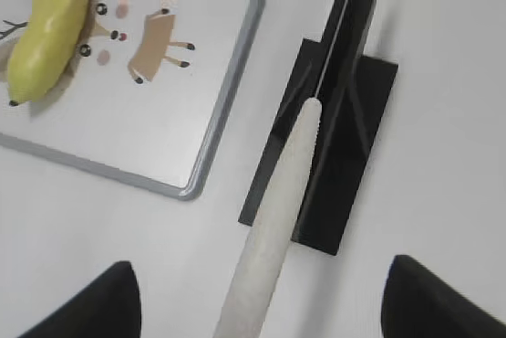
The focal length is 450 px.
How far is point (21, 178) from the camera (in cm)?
36.6
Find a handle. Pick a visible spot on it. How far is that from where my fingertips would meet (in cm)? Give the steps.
Where the fingertips would meet: pixel (262, 296), depth ≈ 12.1 cm
Handle: pixel (266, 248), depth ≈ 19.6 cm
Forward = object depth - fingertip depth = 19.6 - 12.1 = 7.5 cm
Right of the fingertips ≈ 0.1 cm
Down from the fingertips ≈ -0.5 cm
Distance = sqrt(forward^2 + right^2 + down^2) = sqrt(7.5^2 + 0.1^2 + (-0.5)^2) = 7.5 cm
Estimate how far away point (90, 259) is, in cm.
35.0
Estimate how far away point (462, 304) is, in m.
0.093
